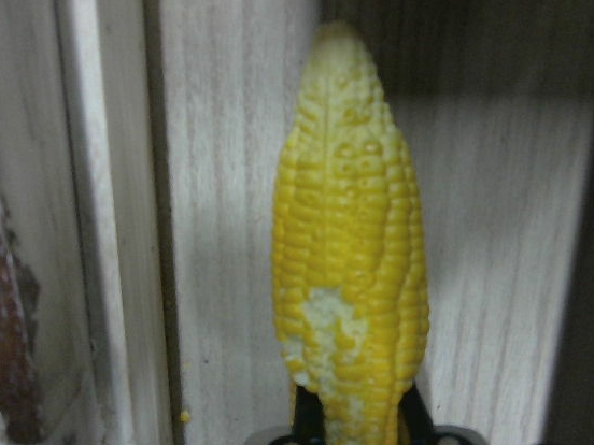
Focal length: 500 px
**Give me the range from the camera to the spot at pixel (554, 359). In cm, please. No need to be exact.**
18 cm

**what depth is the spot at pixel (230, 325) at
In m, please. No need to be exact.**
0.17 m

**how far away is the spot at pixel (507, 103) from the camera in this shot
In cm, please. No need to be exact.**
16 cm

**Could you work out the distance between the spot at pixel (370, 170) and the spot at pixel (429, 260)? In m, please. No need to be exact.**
0.06 m

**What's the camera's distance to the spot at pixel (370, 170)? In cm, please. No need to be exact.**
12 cm

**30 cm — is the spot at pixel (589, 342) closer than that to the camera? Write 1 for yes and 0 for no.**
1

